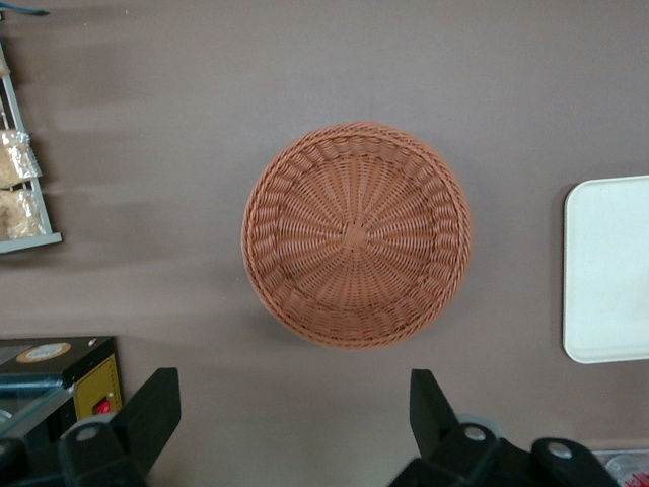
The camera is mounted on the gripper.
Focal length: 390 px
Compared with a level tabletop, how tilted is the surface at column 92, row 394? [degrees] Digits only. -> 89
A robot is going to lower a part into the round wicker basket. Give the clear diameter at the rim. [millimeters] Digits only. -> 273
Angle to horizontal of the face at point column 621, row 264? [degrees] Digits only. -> 0
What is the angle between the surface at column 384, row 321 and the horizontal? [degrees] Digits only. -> 50
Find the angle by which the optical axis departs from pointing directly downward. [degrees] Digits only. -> 9
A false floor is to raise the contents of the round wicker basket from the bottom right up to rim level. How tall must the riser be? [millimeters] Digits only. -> 48
